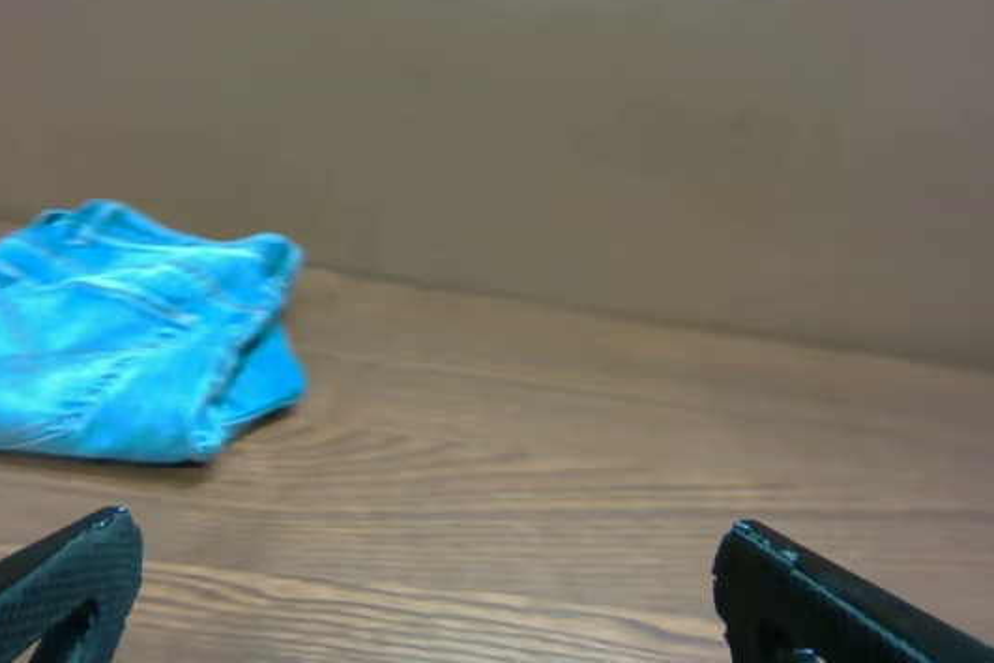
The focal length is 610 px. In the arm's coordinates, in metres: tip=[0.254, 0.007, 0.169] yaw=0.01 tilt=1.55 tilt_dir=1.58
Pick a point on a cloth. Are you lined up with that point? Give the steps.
Cloth: pixel (87, 345)
Where the gripper would land if lowered straight down: below the image
Gap right in the image ≈ -0.187 m
Gap up in the image ≈ 0.248 m
Image right, in the arm's axes = (cos(yaw), sin(yaw)) = (cos(0.01), sin(0.01)) = (1.000, 0.010)
Image up, in the arm's axes = (-sin(yaw), cos(yaw)) = (-0.010, 1.000)
Move = gap right × image right + gap up × image up = -0.187 × (1.000, 0.010) + 0.248 × (-0.010, 1.000) = (-0.189, 0.246) m
Target = tip + move = (0.254, 0.007) + (-0.189, 0.246) = (0.065, 0.253) m
Distance to move = √((-0.189)² + 0.246²) = 0.310 m
Lined up (within 0.02 m)? 0.310 ≥ 0.02, so no
